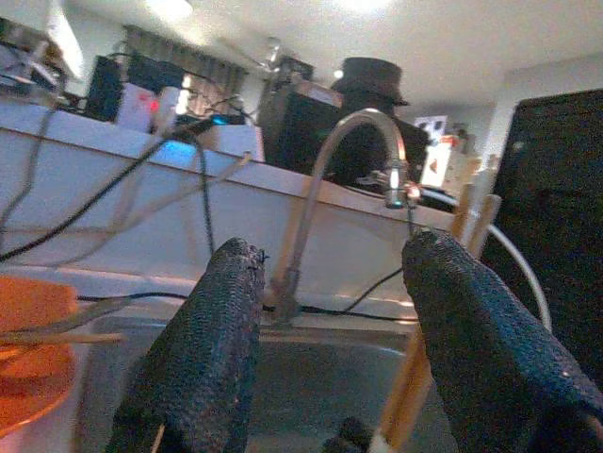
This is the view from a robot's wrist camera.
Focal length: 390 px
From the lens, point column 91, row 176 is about 47.9 centimetres away.
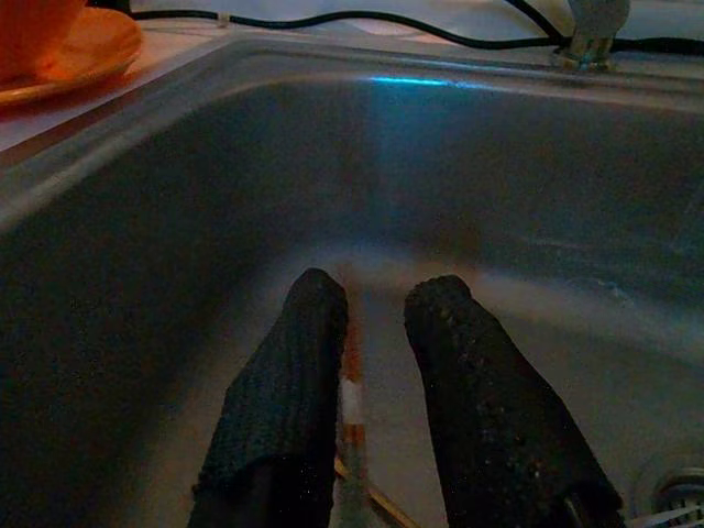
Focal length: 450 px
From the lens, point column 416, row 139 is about 31.9 centimetres away.
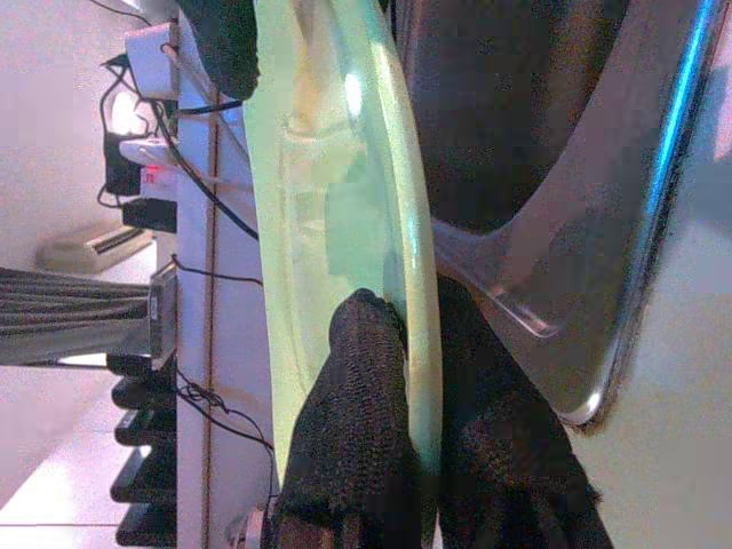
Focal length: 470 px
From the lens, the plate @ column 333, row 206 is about 16.5 centimetres away.
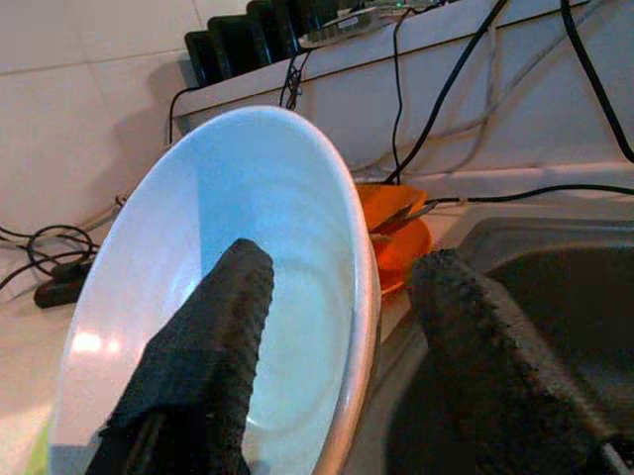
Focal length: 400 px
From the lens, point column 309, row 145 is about 12.9 centimetres away.
